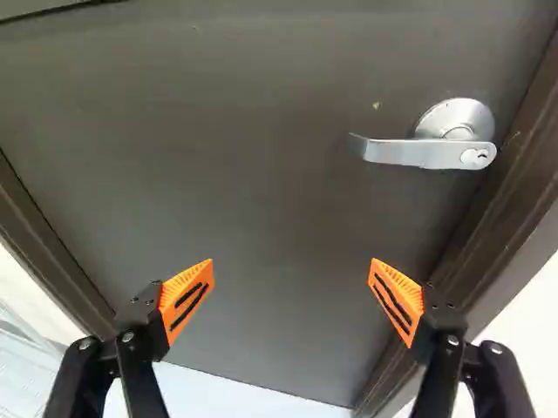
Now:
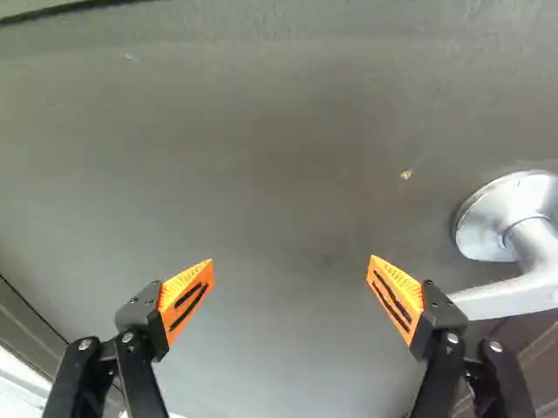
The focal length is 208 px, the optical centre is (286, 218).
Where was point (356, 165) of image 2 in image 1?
[343, 102]
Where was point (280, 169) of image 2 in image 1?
[292, 107]
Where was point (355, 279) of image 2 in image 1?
[345, 197]
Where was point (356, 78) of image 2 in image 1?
[341, 41]
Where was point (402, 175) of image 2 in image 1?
[373, 106]
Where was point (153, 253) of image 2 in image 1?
[194, 186]
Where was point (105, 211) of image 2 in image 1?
[161, 149]
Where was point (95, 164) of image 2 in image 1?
[159, 110]
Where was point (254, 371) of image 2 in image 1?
[265, 301]
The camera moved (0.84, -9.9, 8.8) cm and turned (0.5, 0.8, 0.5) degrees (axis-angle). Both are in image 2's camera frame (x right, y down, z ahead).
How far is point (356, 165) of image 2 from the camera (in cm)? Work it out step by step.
Same point in image 1: (343, 102)
Lens distortion: small
With the camera's turn undone = (343, 102) rotated by (-0.5, -0.8, -0.5) degrees = (339, 104)
Parallax in y = 104 − 165 = -61 px
Pixels from centre = 104 − 218 = -114 px
Depth = (focal length × move down − pixels from centre × move ahead) / parallax = (208 × (-9.9) − (-114) × 8.8) / (-61) = (-2059.2 − (-1003.2)) / (-61) = -1056 / (-61) = 17.3 cm
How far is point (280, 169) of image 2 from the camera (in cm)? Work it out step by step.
Same point in image 1: (292, 107)
Lens distortion: small
With the camera's turn undone = (292, 107) rotated by (-0.5, -0.8, -0.5) degrees = (288, 109)
Parallax in y = 109 − 169 = -60 px
Pixels from centre = 109 − 218 = -109 px
Depth = (focal length × move down − pixels from centre × move ahead) / parallax = (208 × (-9.9) − (-109) × 8.8) / (-60) = (-2059.2 − (-959.2)) / (-60) = -1100 / (-60) = 18.3 cm
